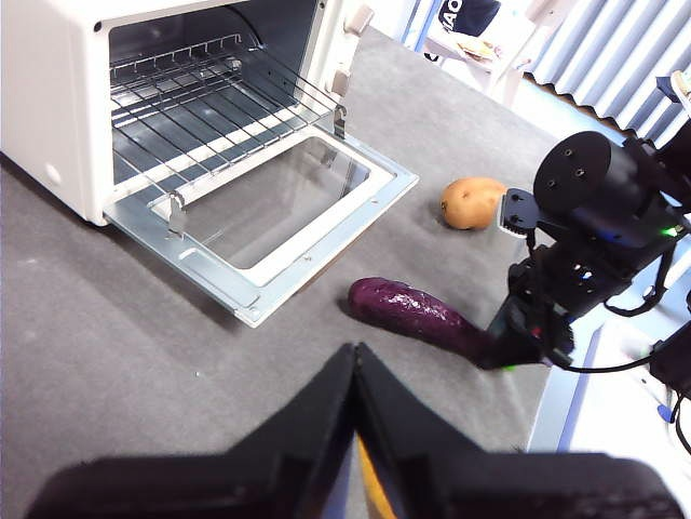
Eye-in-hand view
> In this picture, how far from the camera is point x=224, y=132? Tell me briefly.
Approximately 21.6 inches.
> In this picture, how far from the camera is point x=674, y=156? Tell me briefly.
Approximately 13.2 inches.
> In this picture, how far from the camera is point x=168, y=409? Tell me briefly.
Approximately 13.8 inches.
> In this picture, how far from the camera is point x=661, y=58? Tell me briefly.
Approximately 106.7 inches.
